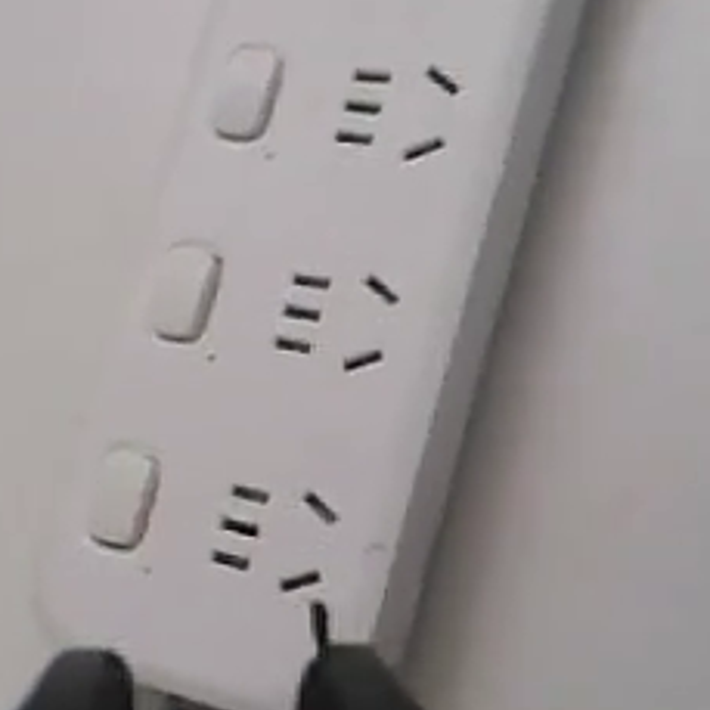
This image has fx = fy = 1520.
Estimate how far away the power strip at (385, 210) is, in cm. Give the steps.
Actual size: about 6.9 cm
Opposite edges: (173, 147), (512, 248)
Size in pixels = sqrt((512 - 173)^2 + (248 - 147)^2) = 354 px
Depth = focal length * actual size / size in pixels = 1520 * 6.9 / 354 = 29.6 cm
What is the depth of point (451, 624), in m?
0.290
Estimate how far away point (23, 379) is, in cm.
34.3
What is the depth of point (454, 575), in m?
0.292
